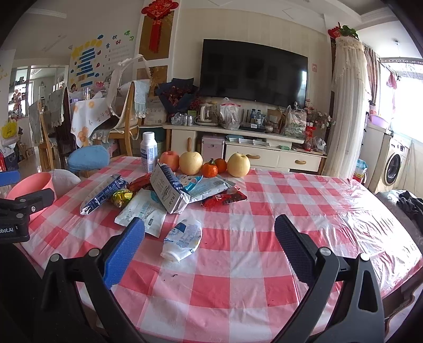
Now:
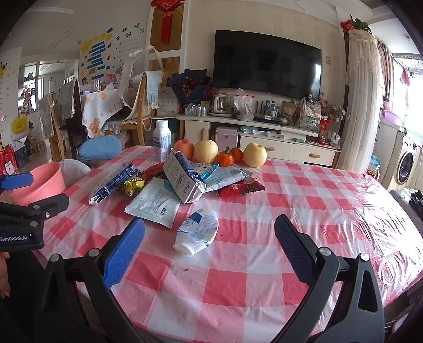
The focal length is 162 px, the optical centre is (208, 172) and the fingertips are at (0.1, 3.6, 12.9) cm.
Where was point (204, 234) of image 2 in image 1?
[189, 242]
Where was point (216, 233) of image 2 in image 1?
[200, 241]
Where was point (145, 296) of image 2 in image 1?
[137, 300]
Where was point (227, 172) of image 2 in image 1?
[211, 183]
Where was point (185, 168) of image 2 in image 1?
[170, 180]
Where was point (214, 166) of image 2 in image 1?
[198, 178]
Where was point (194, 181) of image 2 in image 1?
[179, 193]
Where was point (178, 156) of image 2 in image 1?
[164, 169]
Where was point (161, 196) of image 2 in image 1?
[149, 207]
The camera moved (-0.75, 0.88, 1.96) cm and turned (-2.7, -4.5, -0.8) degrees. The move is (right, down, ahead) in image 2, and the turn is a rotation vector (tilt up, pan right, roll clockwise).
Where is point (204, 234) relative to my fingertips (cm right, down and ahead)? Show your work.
Match in image 1: (189, 242)
Lens distortion: small
Without the rotation = (189, 242) rotated by (2.7, 4.5, 0.8) degrees = (201, 233)
Shift in x = 201 - 204 = -3 px, too small to triangulate
Depth by eye ~ 24.3 cm
Right of the camera ~ -0.7 cm
Down from the camera ~ 9.8 cm
Offset = (right, down, depth) - fingertips = (-0.7, 9.8, 24.3) - (0.1, 3.6, 12.9) = (-0.8, 6.2, 11.4) cm
Between the fingers? no
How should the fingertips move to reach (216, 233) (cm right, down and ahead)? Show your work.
Match in image 1: (200, 241)
Lens distortion: small
Without the rotation = (200, 241) rotated by (2.7, 4.5, 0.8) degrees = (212, 232)
Shift in x = 212 - 216 = -4 px, too small to triangulate
Depth by eye ~ 26.8 cm
Right of the camera ~ 1.3 cm
Down from the camera ~ 10.7 cm
Offset = (right, down, depth) - fingertips = (1.3, 10.7, 26.8) - (0.1, 3.6, 12.9) = (1.2, 7.1, 13.9) cm
Between the fingers? no
